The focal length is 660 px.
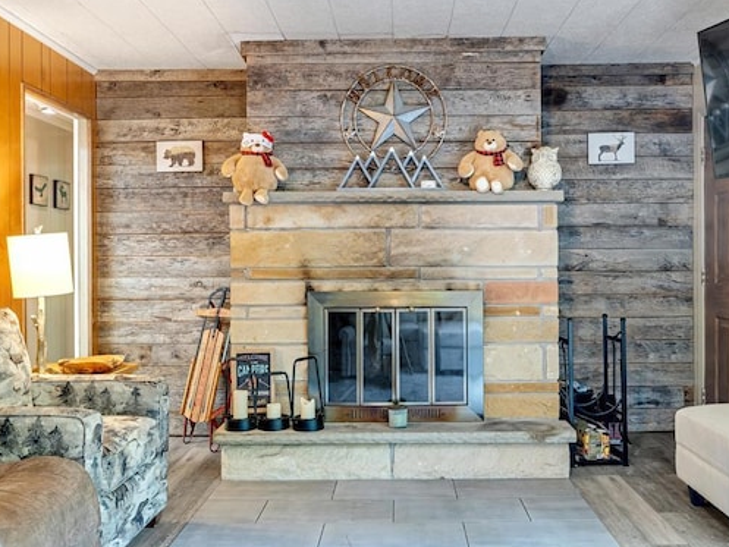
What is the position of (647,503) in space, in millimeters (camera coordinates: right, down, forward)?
(1322, 1075, 3036)

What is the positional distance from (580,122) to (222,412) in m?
2.97

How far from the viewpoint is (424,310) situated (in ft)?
11.8

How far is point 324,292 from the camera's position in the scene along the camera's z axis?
11.9 ft

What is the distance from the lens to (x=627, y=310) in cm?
420

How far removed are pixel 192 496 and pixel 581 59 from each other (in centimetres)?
340

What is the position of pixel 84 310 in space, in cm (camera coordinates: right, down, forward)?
(-181, 24, 435)

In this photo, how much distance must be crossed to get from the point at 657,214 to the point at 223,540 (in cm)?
320

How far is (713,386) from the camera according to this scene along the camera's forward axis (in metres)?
4.04

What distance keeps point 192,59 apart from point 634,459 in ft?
11.7

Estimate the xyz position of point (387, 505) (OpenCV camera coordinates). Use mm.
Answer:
(111, 1081, 3092)

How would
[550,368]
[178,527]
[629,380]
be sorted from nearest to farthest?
[178,527] → [550,368] → [629,380]

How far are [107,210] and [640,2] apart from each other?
3.42 meters

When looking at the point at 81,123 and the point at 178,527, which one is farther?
the point at 81,123

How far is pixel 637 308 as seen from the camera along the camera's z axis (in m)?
4.19

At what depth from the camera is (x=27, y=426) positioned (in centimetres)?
230

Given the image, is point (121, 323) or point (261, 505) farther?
point (121, 323)

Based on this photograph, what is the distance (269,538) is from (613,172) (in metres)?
3.02

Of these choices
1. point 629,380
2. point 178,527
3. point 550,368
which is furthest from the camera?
point 629,380

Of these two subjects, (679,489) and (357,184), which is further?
(357,184)

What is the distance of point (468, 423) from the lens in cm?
352

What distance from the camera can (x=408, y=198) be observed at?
357 centimetres

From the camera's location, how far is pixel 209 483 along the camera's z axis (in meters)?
3.48
